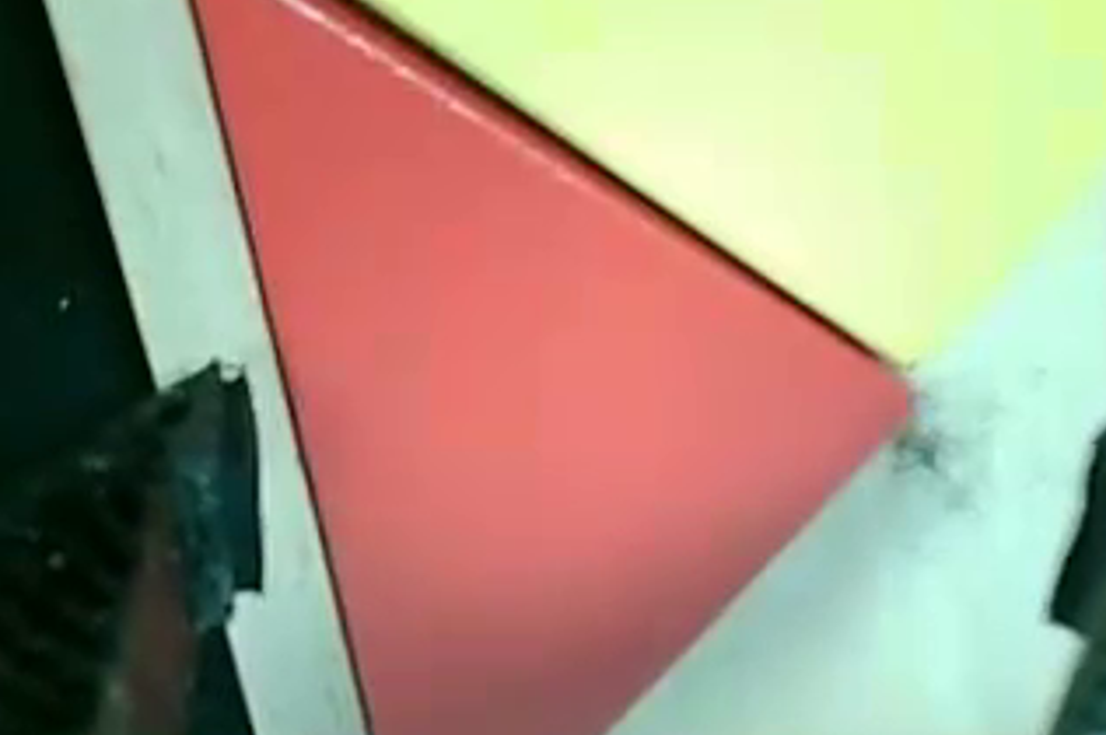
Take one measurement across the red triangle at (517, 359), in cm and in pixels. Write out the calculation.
True size: about 4.0 cm
Opposite edges: (296, 413), (779, 296)
Size in pixels = sqrt((779 - 296)^2 + (413 - 296)^2) = 497 px
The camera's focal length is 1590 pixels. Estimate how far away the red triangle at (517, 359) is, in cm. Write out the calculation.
Depth = focal length * true size / size in pixels = 1590 * 4.0 / 497 = 12.8 cm
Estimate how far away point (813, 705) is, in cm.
15.2
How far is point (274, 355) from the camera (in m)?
0.13
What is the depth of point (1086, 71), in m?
0.12
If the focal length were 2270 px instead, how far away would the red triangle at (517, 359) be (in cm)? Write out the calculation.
Depth = focal length * true size / size in pixels = 2270 * 4.0 / 497 = 18.3 cm
